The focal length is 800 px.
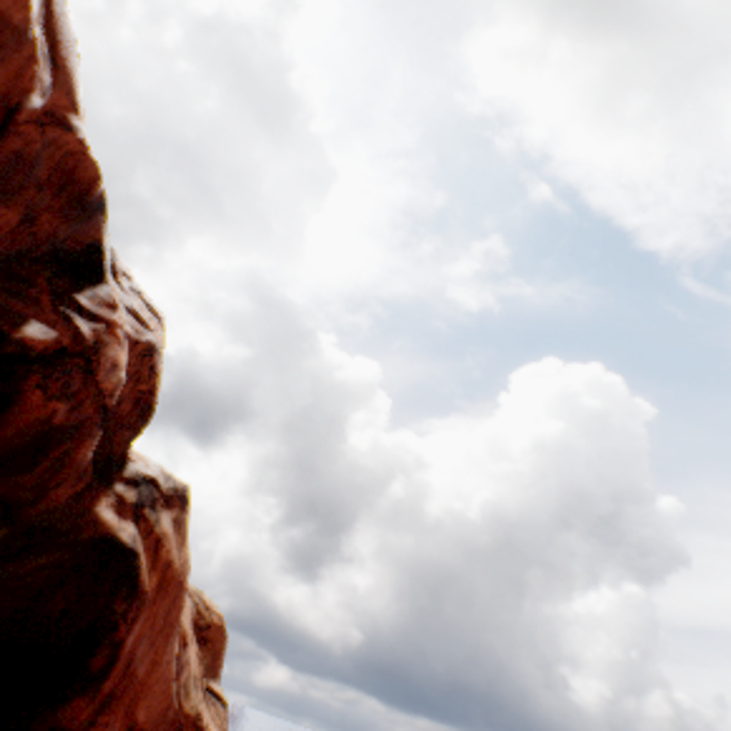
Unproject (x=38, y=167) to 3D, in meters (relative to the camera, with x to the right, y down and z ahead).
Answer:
(-3.49, -2.14, 8.55)

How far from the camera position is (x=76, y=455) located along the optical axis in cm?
955

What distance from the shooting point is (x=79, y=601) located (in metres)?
9.30

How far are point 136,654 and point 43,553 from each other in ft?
7.91

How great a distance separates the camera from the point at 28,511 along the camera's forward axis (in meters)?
9.23

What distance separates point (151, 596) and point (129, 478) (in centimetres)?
172

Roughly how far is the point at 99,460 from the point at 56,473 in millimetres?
1447

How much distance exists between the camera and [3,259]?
888cm

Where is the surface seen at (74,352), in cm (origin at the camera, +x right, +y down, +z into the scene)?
(-334, -16, 922)

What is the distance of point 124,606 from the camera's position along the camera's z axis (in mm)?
9965

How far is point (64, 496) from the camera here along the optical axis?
31.4ft

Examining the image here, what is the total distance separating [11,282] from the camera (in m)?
8.84

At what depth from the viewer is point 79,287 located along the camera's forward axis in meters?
10.2

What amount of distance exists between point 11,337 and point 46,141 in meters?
2.12

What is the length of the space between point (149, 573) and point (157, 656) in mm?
1731

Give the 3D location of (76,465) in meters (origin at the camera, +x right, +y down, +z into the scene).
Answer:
(-3.42, 1.17, 9.59)

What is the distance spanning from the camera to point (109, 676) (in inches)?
397
